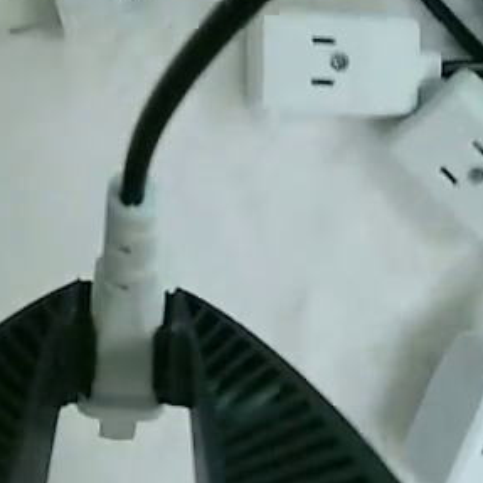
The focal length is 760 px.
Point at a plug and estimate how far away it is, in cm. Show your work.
Location: (123, 253)
Opposite edges: (92, 304), (164, 307)
Size in pixels = √((164 − 92)² + (307 − 304)²) = 72 px
True size ≈ 1.2 cm
Distance from the camera = focal length × true size / size in pixels = 760 × 1.2 / 72 = 12.7 cm
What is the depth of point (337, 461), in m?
0.091
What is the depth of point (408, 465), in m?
0.232
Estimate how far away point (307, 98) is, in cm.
22.0
